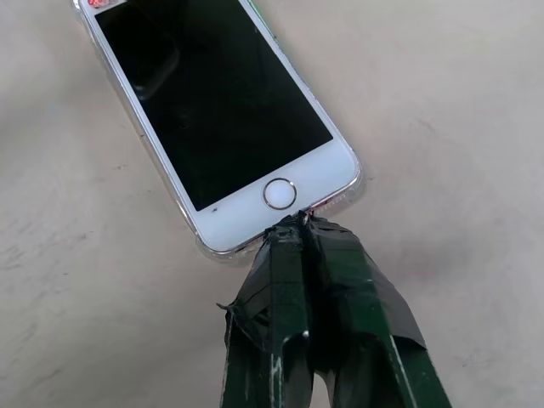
Prompt: Find the depth of point <253, 171>. Measure in cm. A rough figure will do. Just the number.
Response: 11

Prompt: At what distance from the camera does point <76, 150> appear (cm)? A rough figure will do. Just the number.
Response: 12

Prompt: How far does the camera sit from point <214, 167> (cm)? A rough figure will do. Just the number.
Response: 11

Prompt: From the camera, how far is point <130, 58> (cm)? A rough figure will do. Just the number.
Response: 12

